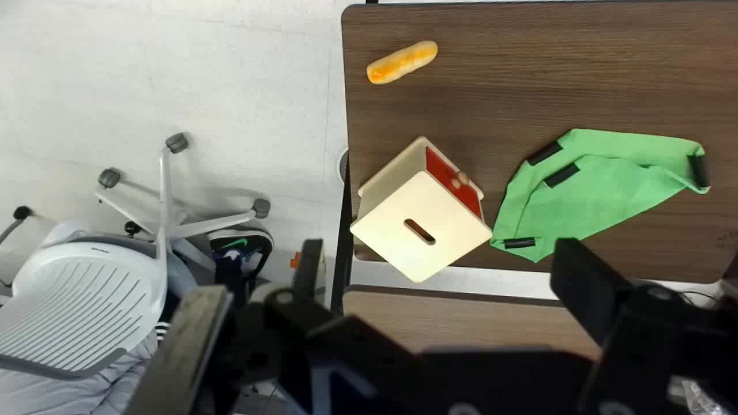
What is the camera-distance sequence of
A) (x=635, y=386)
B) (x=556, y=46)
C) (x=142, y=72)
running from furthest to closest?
(x=142, y=72)
(x=556, y=46)
(x=635, y=386)

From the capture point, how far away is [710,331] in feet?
0.34

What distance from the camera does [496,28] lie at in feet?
1.87

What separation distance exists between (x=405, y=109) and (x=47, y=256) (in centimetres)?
109.9

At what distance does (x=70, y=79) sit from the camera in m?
1.38

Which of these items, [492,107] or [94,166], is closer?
[492,107]

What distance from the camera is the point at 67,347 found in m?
1.04

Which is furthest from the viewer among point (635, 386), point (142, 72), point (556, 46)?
point (142, 72)

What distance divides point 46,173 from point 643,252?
1.94 meters

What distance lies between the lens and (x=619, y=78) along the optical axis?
1.909ft

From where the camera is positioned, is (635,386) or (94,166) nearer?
(635,386)

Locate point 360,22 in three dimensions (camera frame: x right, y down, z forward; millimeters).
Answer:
(-15, -261, 590)

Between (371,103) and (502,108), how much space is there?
19.8cm

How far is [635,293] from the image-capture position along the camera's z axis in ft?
0.38

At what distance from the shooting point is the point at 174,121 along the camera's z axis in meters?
1.42

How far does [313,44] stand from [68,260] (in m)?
0.90

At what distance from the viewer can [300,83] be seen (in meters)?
1.28

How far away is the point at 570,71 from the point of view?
0.59m

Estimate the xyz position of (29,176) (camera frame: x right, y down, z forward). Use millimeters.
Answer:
(-1321, -129, 1640)

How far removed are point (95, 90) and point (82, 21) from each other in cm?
22.0

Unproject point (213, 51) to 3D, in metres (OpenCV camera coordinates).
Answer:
(-0.468, -0.471, 1.259)

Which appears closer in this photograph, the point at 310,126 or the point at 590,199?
the point at 590,199

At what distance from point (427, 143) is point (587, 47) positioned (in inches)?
9.88
